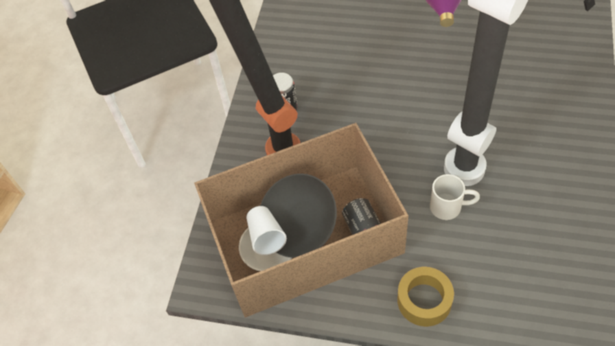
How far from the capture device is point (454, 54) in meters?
1.848

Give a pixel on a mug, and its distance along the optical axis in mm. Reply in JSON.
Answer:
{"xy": [449, 191], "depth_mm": 1600}

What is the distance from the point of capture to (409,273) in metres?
1.461

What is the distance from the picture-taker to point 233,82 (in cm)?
284.1

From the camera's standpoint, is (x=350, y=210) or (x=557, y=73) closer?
(x=350, y=210)

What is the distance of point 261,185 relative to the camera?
1.578 metres

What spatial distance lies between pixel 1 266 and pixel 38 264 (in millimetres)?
132

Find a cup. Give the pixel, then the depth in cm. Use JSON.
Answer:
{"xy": [261, 225], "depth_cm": 144.3}

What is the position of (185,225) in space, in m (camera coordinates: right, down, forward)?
(-0.439, 0.189, 2.488)

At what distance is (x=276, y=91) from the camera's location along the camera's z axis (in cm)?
148.5

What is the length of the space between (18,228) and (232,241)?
1299 mm

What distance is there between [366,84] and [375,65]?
0.069m

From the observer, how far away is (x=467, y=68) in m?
1.817

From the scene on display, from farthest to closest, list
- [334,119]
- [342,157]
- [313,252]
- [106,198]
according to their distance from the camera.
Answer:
[106,198] > [334,119] > [342,157] > [313,252]

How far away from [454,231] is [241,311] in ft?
1.659

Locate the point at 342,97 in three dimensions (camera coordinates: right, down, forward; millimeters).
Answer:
(92, -197, 1797)

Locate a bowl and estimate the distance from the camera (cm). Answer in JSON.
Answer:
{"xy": [302, 213], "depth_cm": 154.0}

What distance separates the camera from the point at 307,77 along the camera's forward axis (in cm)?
184.4

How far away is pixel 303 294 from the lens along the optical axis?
4.936 ft

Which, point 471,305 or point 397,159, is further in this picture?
point 397,159
